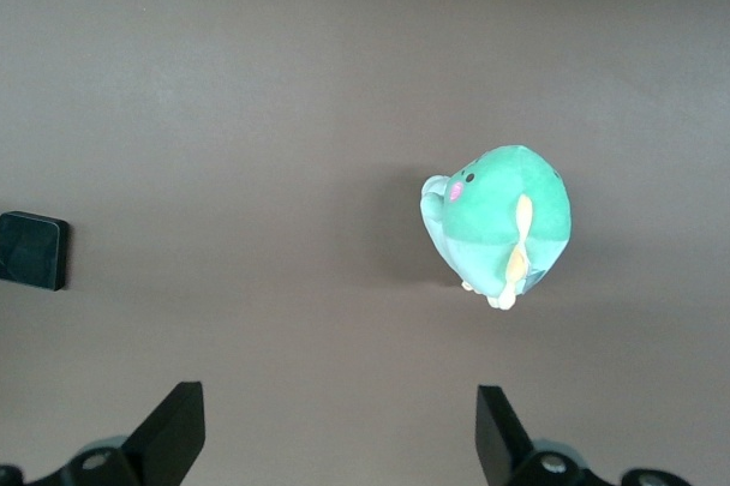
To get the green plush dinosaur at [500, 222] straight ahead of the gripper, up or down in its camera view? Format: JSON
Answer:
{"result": "up"}
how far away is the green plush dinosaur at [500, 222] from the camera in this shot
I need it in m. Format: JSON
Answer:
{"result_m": 0.351}
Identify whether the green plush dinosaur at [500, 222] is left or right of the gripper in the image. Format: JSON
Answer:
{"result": "right"}
